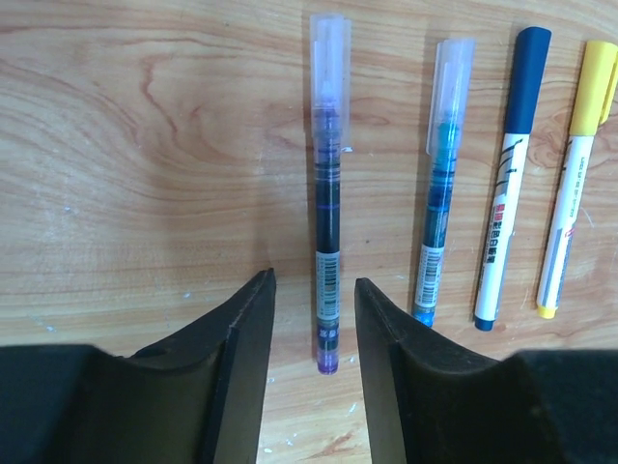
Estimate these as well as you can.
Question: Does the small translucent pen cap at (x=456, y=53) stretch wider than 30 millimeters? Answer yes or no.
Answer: no

